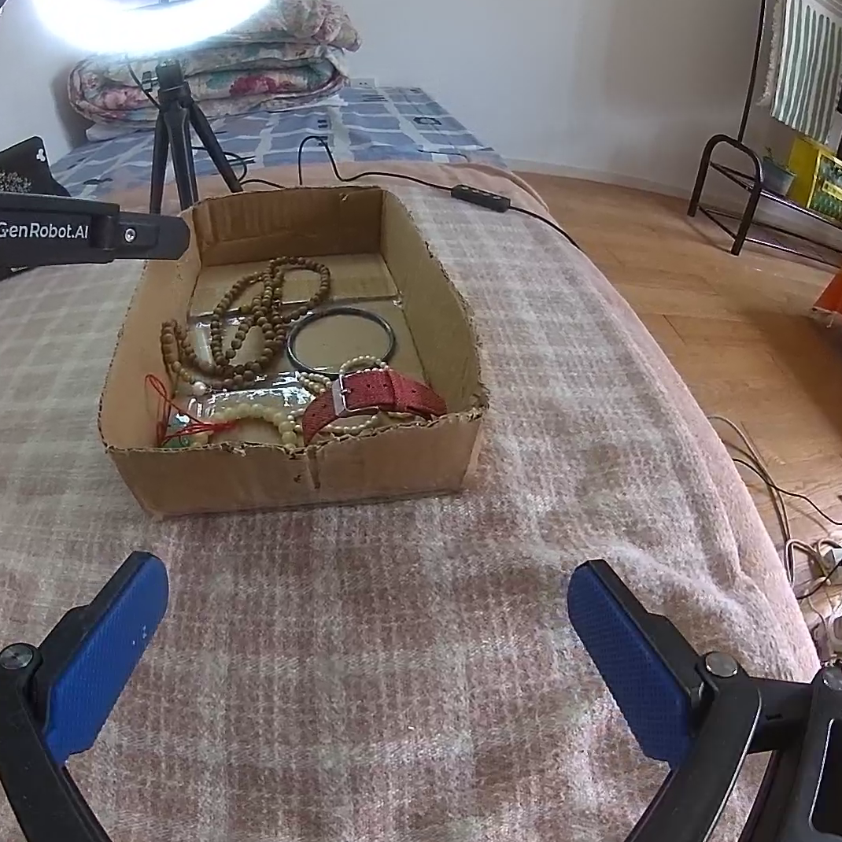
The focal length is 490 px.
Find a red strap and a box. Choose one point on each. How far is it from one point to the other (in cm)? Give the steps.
Red strap: pixel (366, 392), depth ≈ 19.6 cm
Box: pixel (344, 229), depth ≈ 37.7 cm
Gap across the image ≈ 14.4 cm
Depth gap = 37.7 - 19.6 = 18.1 cm
Distance = √(gap across the image² + depth gap²) = √(14.4² + 18.1²) = 23.1 cm
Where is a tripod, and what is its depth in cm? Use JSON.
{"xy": [178, 112], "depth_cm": 36.7}
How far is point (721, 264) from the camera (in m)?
1.182
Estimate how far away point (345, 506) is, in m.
0.229
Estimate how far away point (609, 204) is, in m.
1.431
